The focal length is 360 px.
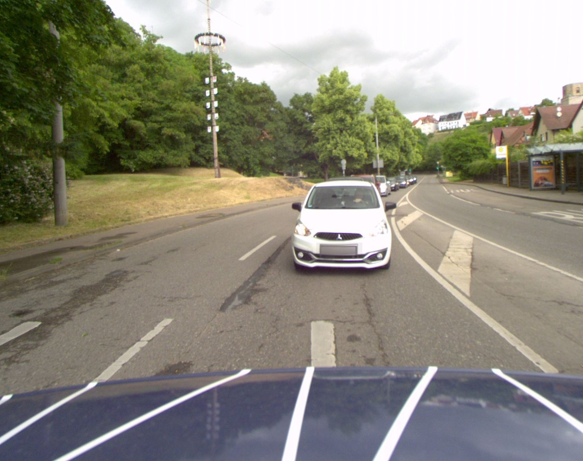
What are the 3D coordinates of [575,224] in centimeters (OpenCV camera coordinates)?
(856, -17, 1049)

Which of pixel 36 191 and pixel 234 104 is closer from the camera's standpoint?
pixel 36 191

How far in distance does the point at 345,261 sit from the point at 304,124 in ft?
192

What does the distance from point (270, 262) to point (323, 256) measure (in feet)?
7.39

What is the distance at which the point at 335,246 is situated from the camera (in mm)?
5494

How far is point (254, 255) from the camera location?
326 inches

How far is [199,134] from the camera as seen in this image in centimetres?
4751

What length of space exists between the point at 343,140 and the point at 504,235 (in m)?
36.4

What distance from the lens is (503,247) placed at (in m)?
7.85

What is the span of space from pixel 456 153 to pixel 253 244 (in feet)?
150

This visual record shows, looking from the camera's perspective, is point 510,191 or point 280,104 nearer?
point 510,191

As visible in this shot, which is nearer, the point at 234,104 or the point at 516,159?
the point at 516,159

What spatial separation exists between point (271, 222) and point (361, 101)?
34.7 metres

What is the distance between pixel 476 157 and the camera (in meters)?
46.1

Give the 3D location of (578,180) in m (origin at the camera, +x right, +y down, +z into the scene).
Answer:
(16.47, -2.85, 19.66)

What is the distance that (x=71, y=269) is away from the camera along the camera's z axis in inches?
289

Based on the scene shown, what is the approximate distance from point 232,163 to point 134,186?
29.9m

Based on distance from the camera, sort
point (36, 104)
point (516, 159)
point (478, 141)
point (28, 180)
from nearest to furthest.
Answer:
point (36, 104)
point (28, 180)
point (516, 159)
point (478, 141)

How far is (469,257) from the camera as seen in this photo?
7.07m

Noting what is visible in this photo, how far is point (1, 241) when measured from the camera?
32.5 feet

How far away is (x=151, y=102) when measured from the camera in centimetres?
3599

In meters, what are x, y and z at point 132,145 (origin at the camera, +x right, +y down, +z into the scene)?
(-16.85, -9.18, 38.95)

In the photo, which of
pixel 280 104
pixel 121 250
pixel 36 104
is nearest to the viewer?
pixel 36 104
